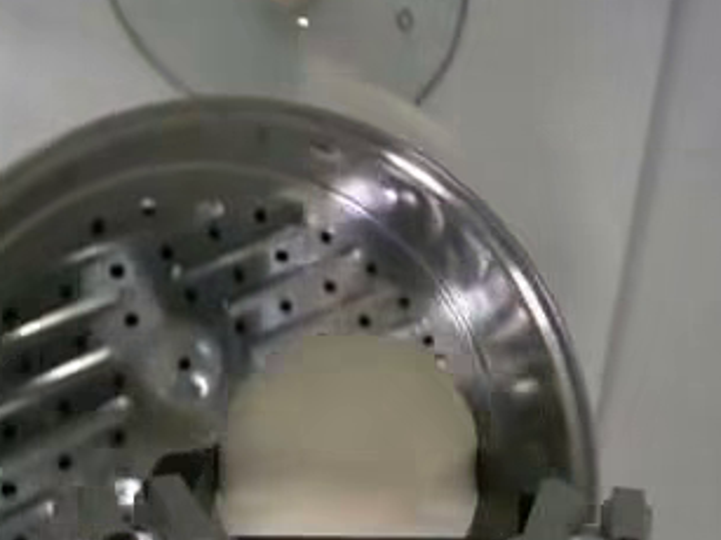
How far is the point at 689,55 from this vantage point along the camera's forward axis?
671 mm

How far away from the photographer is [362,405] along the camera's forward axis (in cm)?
23.7

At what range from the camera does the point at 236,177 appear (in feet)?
1.21

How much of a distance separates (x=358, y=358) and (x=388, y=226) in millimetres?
151

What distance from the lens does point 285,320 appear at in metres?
0.37

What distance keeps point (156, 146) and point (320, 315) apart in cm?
11.5

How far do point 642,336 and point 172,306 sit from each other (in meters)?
0.39

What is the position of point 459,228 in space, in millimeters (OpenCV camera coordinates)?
(43, -18, 348)

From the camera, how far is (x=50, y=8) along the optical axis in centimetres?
49.7

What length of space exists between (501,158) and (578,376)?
11.67 inches

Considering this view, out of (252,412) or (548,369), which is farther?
(548,369)

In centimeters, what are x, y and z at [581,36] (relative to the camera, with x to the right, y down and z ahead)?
(18.1, -19.3, 65.2)

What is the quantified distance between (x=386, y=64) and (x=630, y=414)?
12.40 inches

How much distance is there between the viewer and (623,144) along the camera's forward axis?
2.129 feet

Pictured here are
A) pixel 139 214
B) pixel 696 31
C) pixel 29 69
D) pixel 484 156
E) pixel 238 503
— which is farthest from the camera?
pixel 696 31

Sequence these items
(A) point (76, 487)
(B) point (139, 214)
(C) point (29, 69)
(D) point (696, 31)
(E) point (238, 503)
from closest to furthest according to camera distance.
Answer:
(E) point (238, 503), (A) point (76, 487), (B) point (139, 214), (C) point (29, 69), (D) point (696, 31)

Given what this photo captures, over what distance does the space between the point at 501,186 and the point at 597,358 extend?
153mm

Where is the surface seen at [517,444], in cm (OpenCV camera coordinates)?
(7.4, 8.3, 37.0)

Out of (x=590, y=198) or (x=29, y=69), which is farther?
(x=590, y=198)

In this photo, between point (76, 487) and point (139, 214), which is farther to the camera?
point (139, 214)

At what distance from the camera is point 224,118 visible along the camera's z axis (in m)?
0.31

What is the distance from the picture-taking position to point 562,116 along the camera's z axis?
0.63 meters

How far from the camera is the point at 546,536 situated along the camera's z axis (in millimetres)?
161
